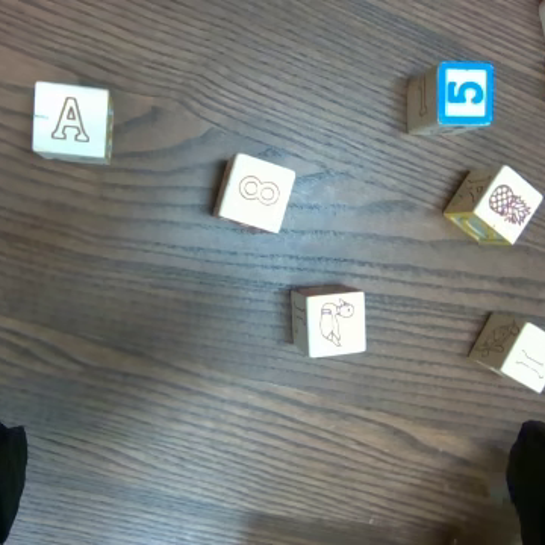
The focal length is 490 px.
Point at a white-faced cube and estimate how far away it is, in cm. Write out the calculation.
Location: (71, 108)
Edge pixels: (33, 120), (111, 125)
Size in pixels = √((111 - 33)² + (125 - 120)²) = 78 px
Actual size ≈ 3.2 cm
Distance from the camera = focal length × actual size / size in pixels = 490 × 3.2 / 78 = 20.1 cm
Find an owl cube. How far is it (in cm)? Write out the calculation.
Location: (495, 203)
Edge pixels: (472, 237), (516, 172)
Size in pixels = √((516 - 472)² + (237 - 172)²) = 78 px
Actual size ≈ 4.1 cm
Distance from the camera = focal length × actual size / size in pixels = 490 × 4.1 / 78 = 25.8 cm
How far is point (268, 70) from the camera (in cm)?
25.3
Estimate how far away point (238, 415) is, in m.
0.27
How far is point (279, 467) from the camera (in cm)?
27.4
